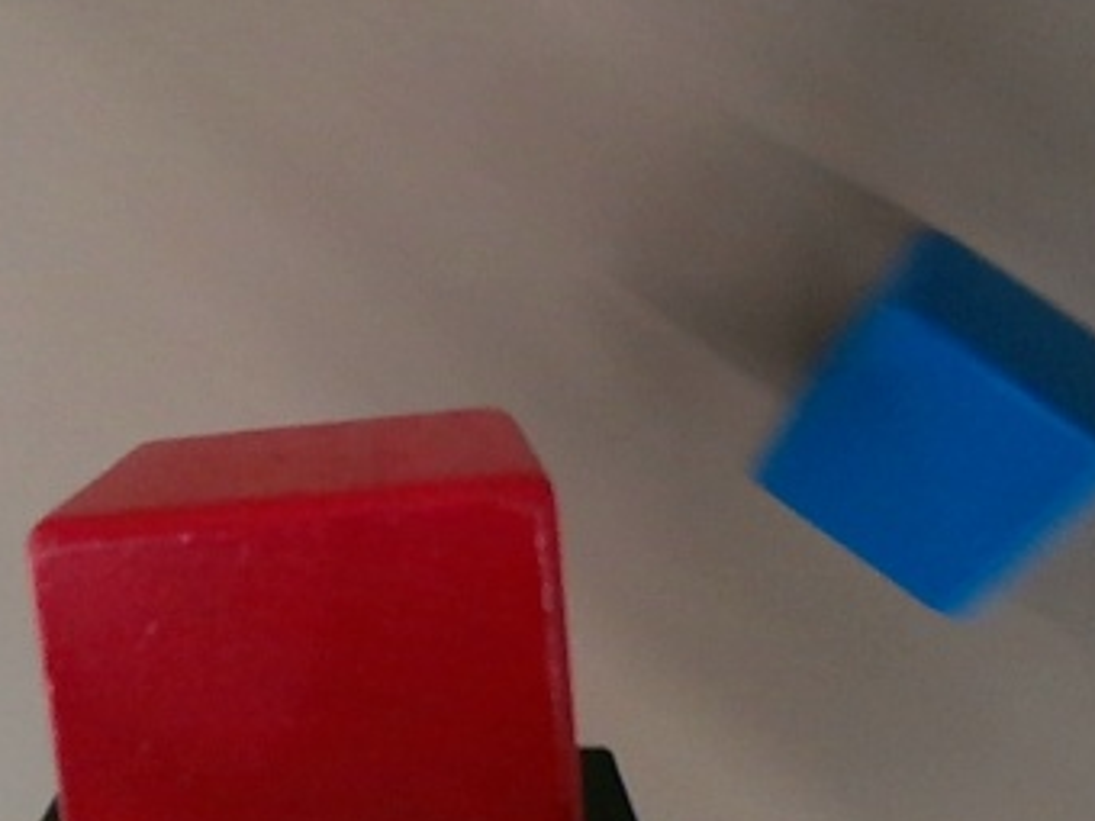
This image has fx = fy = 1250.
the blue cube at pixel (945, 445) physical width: 5.3 centimeters
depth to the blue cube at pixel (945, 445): 23.2 centimeters
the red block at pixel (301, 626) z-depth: 11.9 centimeters
